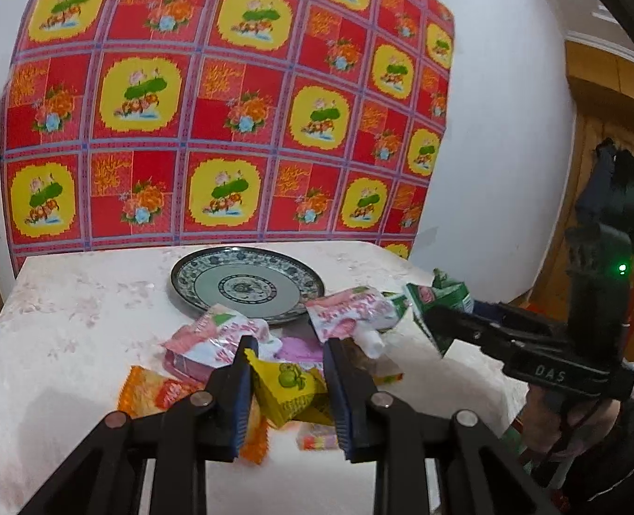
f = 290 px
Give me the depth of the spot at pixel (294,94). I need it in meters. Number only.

0.409

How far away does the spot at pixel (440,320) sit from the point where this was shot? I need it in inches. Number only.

6.8

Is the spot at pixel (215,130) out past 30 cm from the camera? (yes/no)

Yes.

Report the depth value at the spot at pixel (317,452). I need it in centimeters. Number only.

15.5

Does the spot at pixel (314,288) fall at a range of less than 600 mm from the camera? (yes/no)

Yes.

